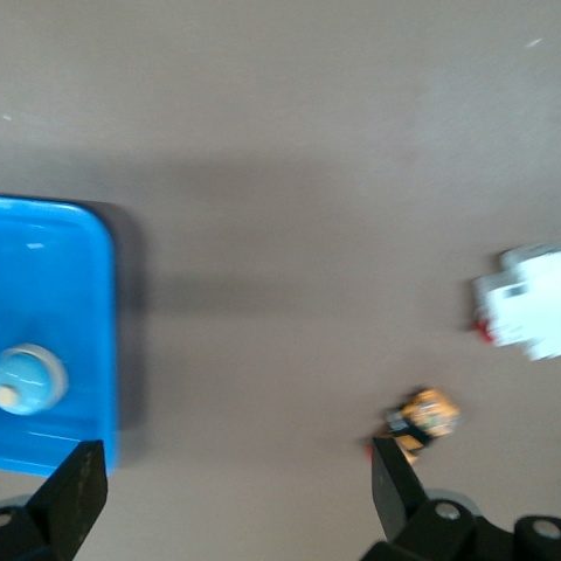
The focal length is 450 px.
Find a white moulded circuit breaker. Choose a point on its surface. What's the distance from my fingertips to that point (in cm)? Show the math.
Where the fingertips would meet: pixel (238, 447), depth ~ 16.4 cm
White moulded circuit breaker: pixel (534, 304), depth ~ 32.2 cm
Ahead = object depth - fingertip depth = 32.2 - 16.4 = 15.8 cm
Right of the fingertips ~ 20.2 cm
Down from the fingertips ~ -4.4 cm
Distance = sqrt(ahead**2 + right**2 + down**2) = sqrt(15.8**2 + 20.2**2 + (-4.4)**2) = 26.0 cm
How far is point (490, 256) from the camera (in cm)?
35.1
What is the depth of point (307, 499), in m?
0.434
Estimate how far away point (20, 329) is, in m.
0.423
